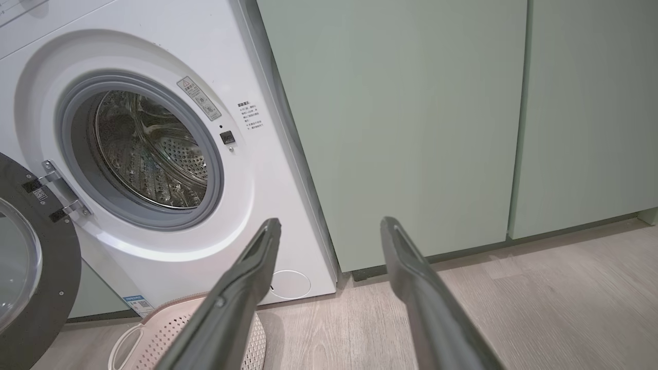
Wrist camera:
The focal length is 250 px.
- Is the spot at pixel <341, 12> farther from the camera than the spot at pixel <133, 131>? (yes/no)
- no
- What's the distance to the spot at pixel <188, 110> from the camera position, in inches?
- ~18.4 in
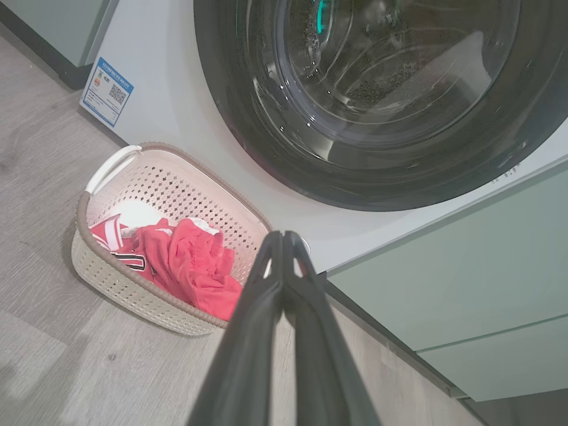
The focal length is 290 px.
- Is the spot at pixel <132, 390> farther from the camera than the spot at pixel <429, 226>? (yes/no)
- no
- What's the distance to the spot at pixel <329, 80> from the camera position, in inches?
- ~18.4 in
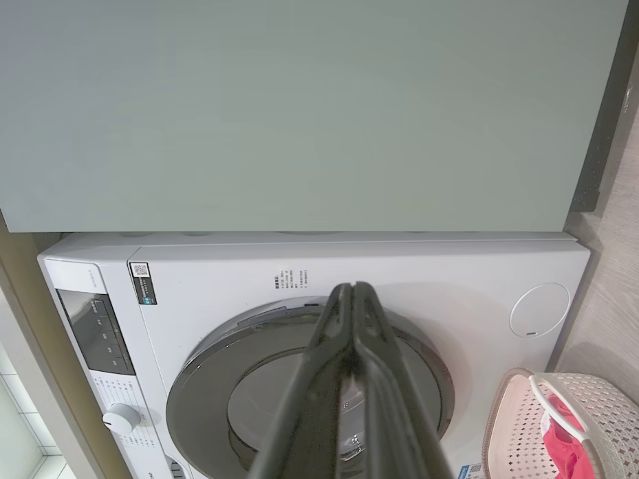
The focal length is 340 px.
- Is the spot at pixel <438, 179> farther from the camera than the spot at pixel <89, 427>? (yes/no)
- no
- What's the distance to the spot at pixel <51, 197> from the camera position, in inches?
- ~18.5 in
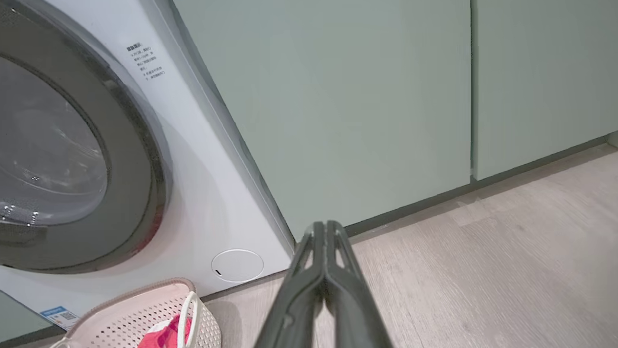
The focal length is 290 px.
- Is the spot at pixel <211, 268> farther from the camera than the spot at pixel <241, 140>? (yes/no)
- yes
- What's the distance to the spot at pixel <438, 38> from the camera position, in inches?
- ~19.2 in
